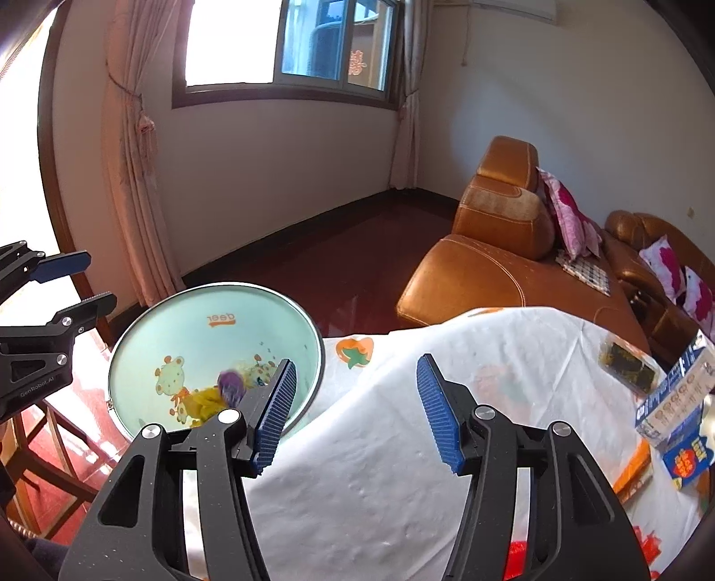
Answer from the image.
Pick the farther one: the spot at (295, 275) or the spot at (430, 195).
The more distant is the spot at (430, 195).
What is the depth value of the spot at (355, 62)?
1.50 meters.
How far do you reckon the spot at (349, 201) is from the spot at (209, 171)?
1.18 meters or so.
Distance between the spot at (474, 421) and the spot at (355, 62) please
Somewhere around 2.25 meters.
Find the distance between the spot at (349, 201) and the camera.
Estimated at 2.01 meters.
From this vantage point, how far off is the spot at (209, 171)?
Close to 1.01 meters.
